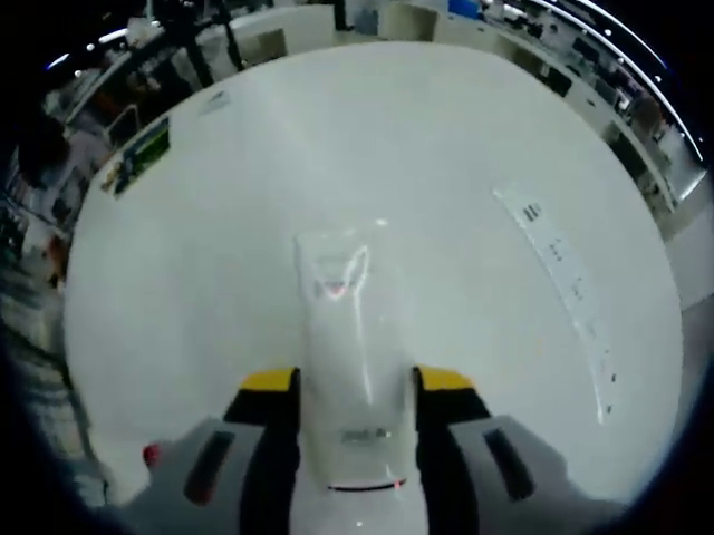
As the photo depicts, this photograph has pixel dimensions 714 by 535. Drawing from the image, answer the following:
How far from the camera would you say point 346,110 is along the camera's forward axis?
0.21m

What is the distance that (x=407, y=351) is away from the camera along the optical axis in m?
0.13

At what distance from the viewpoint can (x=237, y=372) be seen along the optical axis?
120 mm

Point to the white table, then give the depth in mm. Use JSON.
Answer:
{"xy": [446, 134], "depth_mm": 195}

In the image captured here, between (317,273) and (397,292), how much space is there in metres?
0.05

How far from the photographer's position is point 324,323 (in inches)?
5.20

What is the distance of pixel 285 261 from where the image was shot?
0.15 metres

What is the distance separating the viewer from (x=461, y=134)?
197 mm

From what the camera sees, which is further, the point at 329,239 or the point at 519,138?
the point at 519,138

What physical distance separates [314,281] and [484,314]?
111 millimetres

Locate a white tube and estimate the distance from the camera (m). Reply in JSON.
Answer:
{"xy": [348, 347], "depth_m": 0.127}

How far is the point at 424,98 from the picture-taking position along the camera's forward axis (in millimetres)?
224

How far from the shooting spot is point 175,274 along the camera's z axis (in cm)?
14.3

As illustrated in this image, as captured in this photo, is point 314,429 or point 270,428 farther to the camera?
point 314,429

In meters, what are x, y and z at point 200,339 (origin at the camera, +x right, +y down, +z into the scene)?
(-0.106, 0.050, 0.127)

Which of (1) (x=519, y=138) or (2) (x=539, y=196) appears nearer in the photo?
(2) (x=539, y=196)

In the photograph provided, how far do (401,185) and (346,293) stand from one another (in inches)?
3.63

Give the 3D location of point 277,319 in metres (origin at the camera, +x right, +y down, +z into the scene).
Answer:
(-0.048, 0.032, 0.133)

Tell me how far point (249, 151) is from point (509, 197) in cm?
24.4
